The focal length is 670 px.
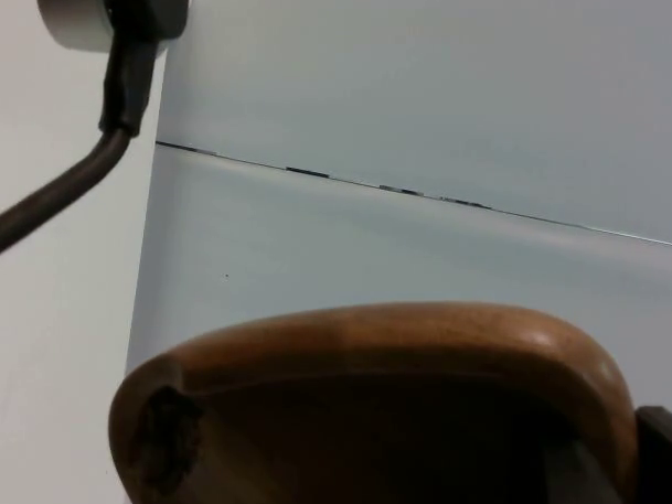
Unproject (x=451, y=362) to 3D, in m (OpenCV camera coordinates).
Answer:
(0.019, 0.018, 0.110)

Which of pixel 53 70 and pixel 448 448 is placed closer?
pixel 448 448

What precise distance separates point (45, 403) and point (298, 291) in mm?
235

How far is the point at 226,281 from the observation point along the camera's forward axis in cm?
65.4

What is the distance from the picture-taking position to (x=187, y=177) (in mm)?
659

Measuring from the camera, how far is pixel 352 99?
598 mm

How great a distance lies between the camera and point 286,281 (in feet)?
2.076

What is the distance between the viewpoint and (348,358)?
0.369 ft

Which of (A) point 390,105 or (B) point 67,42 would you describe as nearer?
(B) point 67,42

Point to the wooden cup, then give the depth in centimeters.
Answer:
(370, 410), 11.8 centimeters

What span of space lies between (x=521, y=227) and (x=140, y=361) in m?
0.404

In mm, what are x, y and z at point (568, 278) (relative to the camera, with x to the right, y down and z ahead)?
(192, 22, 556)

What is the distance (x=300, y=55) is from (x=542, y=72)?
209 mm

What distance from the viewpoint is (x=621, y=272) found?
0.545 metres

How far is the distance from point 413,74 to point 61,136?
0.946ft

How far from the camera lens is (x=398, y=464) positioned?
12.2cm

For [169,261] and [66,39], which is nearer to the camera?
[66,39]

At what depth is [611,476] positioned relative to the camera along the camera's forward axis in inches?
4.11
